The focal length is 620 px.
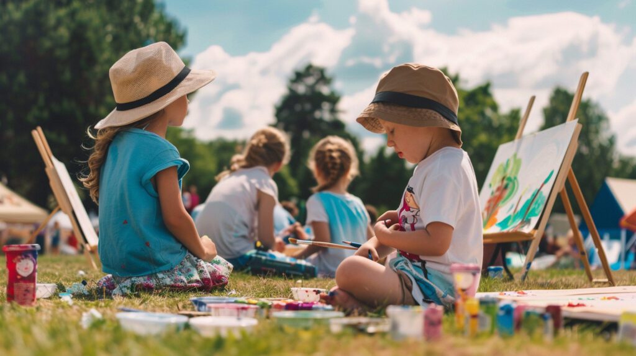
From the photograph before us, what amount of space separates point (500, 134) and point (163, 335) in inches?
1475

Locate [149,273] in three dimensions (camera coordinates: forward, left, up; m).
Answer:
(3.46, 0.94, -0.54)

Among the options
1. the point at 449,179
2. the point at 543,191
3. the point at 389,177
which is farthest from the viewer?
the point at 389,177

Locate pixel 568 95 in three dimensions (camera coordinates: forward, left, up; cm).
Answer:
(5269, -2140, 703)

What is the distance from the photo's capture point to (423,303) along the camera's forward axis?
2.75 meters

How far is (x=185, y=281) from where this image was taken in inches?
137

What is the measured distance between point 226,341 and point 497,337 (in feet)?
2.77

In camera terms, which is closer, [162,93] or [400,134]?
[400,134]

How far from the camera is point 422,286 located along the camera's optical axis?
2.79 m

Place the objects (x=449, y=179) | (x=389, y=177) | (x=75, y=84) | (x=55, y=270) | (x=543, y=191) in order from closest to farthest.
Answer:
1. (x=449, y=179)
2. (x=543, y=191)
3. (x=55, y=270)
4. (x=75, y=84)
5. (x=389, y=177)

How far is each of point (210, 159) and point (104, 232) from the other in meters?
55.1

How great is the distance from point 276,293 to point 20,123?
1767 cm

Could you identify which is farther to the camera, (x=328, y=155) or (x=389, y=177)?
(x=389, y=177)

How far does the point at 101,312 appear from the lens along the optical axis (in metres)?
2.51

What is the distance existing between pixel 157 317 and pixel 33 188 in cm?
1909

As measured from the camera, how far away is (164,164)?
11.0 feet

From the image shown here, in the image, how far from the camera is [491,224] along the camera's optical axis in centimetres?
554

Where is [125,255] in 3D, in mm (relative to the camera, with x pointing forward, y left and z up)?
(3430, 1069, -433)

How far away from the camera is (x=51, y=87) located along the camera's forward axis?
1934 centimetres

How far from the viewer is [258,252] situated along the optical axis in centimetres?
530

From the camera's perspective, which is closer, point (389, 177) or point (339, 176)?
point (339, 176)

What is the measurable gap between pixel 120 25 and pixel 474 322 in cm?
2250

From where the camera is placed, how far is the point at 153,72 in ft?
11.8
